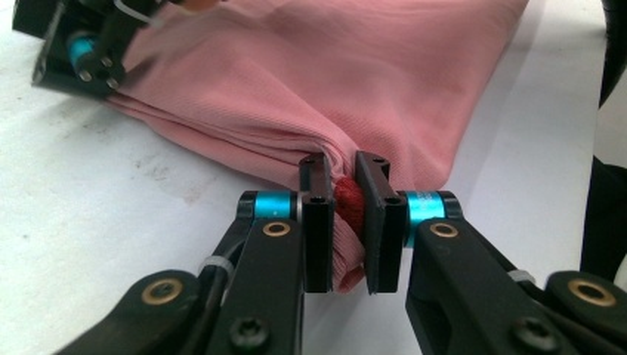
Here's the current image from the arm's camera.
Judging by eye, the point at (367, 333) is 4.1 in from the camera.
In the depth comparison of the point at (308, 327) and the pink cloth at (333, 82), the closer one is the point at (308, 327).
For the point at (22, 48) versus the point at (148, 255), closer to the camera is the point at (148, 255).
The real-world distance between the point at (235, 74) and the pink cloth at (333, 82) is approximately 1.8 in.
Of the point at (87, 119) and the point at (556, 144), the more remote from the camera is the point at (556, 144).
